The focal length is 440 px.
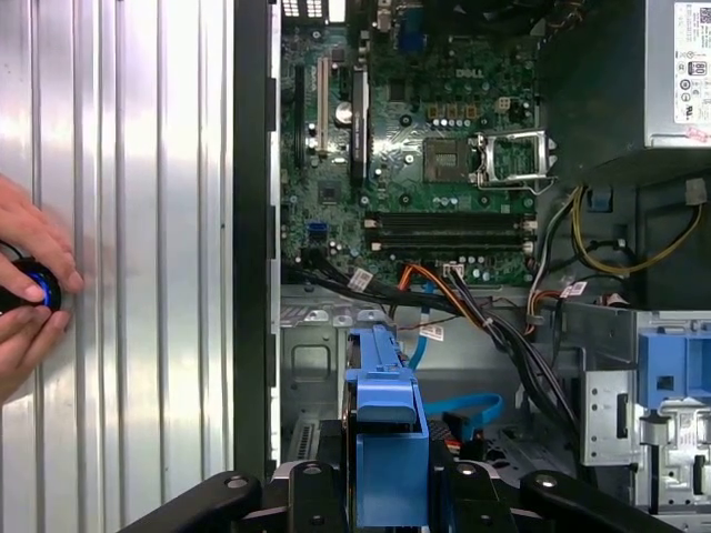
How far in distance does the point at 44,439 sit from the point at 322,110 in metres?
0.413

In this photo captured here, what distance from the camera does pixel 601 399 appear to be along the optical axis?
27.5 cm

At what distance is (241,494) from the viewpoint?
101 millimetres

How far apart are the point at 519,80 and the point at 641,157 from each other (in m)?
0.160

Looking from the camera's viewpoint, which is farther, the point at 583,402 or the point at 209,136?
the point at 209,136

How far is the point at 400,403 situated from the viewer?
0.126 metres

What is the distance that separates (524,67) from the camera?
418 mm

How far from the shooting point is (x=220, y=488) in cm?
10.3

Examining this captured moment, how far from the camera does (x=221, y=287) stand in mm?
430

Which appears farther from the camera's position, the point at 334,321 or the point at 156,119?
the point at 156,119

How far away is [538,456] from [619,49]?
1.082ft

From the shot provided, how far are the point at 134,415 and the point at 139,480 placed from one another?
6.4 cm

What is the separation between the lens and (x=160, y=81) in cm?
42.7

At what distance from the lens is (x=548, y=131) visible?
0.408 meters

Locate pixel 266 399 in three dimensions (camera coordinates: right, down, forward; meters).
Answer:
(-0.051, 0.075, 0.258)

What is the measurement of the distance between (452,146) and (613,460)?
0.285 meters

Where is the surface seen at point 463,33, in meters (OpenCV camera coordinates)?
(0.093, -0.200, 0.367)

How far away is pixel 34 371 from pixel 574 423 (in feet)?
1.575

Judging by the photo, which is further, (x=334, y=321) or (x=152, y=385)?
(x=152, y=385)

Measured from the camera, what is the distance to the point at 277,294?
0.864 feet

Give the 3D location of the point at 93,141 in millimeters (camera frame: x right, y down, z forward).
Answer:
(-252, -126, 425)
